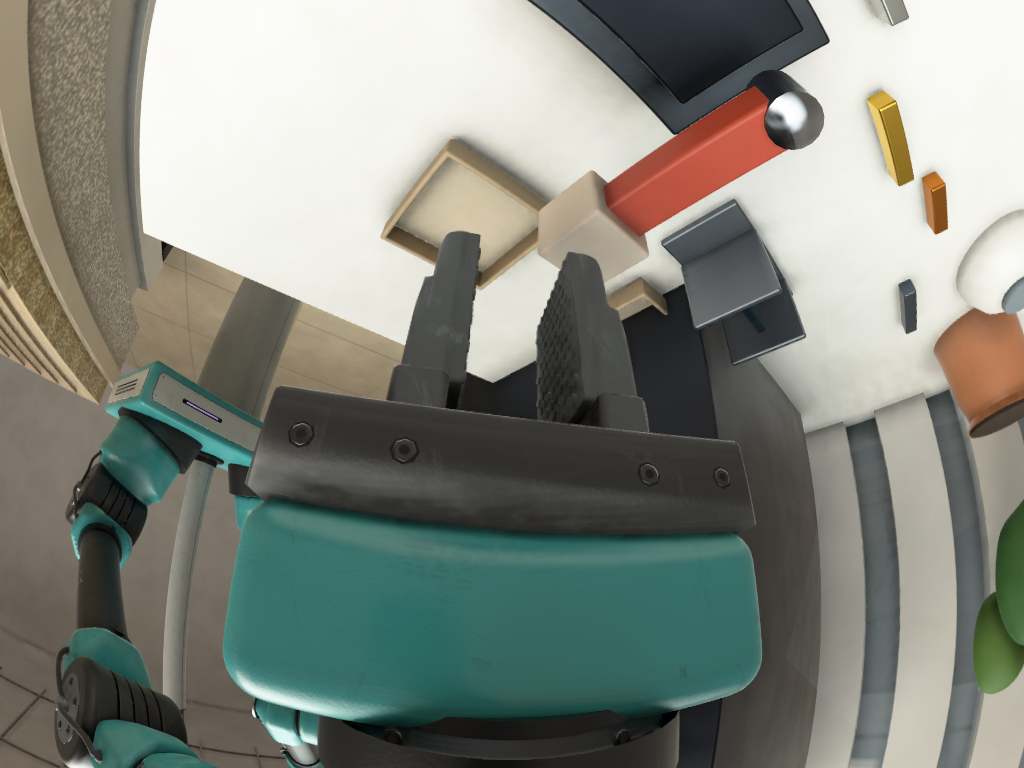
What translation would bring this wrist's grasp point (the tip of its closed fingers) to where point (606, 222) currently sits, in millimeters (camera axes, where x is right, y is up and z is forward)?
(35, 29, 12)

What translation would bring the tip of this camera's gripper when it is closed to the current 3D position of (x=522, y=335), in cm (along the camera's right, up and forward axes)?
(1.0, 1.7, 27.1)

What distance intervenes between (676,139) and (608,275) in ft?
0.214

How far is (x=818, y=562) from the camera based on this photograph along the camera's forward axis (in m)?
0.407

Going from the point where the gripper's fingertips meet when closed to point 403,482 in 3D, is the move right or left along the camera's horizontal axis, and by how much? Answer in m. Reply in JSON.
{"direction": "left", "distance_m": 0.017}

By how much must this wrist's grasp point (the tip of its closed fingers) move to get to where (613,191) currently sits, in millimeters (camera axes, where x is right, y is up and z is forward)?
(39, 43, 13)

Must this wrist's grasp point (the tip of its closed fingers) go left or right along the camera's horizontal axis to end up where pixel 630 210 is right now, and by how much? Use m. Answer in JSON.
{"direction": "right", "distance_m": 0.046}

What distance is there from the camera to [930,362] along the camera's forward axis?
0.347 m

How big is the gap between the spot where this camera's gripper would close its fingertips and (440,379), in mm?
60

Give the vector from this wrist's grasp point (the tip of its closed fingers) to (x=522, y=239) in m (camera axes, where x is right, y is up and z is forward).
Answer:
(0.008, 0.072, 0.149)

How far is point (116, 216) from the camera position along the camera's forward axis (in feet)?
2.019

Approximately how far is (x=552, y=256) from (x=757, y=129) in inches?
3.74

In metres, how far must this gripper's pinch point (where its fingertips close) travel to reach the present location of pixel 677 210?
0.074

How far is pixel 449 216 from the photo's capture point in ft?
0.860

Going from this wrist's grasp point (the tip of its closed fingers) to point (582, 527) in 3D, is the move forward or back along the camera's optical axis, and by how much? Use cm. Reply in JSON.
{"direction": "back", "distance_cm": 6.6}

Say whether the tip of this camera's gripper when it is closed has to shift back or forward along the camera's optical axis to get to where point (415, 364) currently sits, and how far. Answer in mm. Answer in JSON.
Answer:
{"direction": "back", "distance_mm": 48}

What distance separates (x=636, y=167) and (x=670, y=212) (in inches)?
0.86

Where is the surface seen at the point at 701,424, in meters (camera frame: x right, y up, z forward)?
(0.131, -0.028, 0.257)

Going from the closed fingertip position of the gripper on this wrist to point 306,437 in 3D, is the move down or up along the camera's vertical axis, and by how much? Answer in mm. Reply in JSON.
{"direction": "down", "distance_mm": 40}

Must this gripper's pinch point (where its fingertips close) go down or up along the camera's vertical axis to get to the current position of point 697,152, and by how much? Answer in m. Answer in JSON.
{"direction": "up", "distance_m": 0.048}
